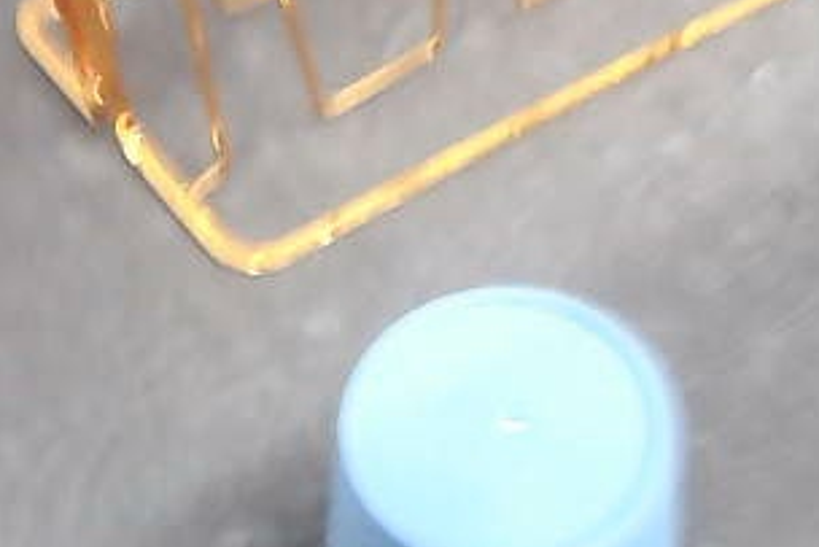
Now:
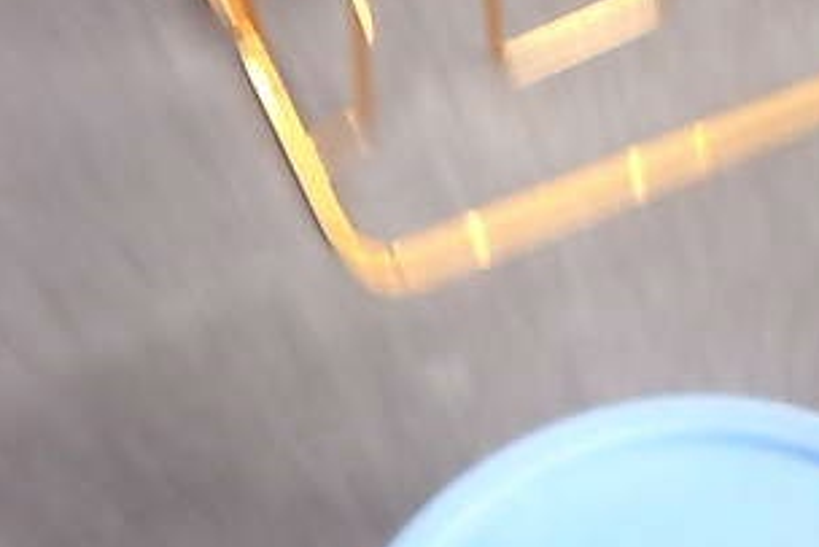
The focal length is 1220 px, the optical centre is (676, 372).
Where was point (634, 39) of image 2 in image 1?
[423, 84]
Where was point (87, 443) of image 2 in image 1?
[43, 424]
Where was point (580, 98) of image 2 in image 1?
[390, 128]
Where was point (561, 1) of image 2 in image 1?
[362, 71]
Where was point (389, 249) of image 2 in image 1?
[260, 250]
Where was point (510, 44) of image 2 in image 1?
[328, 101]
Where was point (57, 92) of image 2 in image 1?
out of view
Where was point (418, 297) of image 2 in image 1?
[291, 279]
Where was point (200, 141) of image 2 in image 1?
[99, 209]
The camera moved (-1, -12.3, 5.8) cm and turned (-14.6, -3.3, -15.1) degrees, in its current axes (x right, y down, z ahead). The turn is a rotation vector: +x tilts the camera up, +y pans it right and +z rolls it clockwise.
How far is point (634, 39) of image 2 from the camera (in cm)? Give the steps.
Match in image 1: (423, 84)
Lens distortion: small
Without the rotation = (423, 84) rotated by (14.6, 3.3, 15.1) degrees = (607, -320)
Disparity in y = -320 - 39 = -359 px
Pixels from centre = -320 - 372 = -692 px
Depth = (focal length * move down - pixels from centre * move ahead) / disparity = (1220 * (-12.3) - (-692) * 5.8) / (-359) = (-15006 - (-4013.6)) / (-359) = -10992.4 / (-359) = 30.6 cm
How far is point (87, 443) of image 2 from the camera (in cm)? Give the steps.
Match in image 1: (43, 424)
Lens distortion: small
Without the rotation = (43, 424) rotated by (14.6, 3.3, 15.1) degrees = (156, -46)
Disparity in y = -46 - 443 = -489 px
Pixels from centre = -46 - 372 = -418 px
Depth = (focal length * move down - pixels from centre * move ahead) / disparity = (1220 * (-12.3) - (-418) * 5.8) / (-489) = (-15006 - (-2424.4)) / (-489) = -12581.6 / (-489) = 25.7 cm
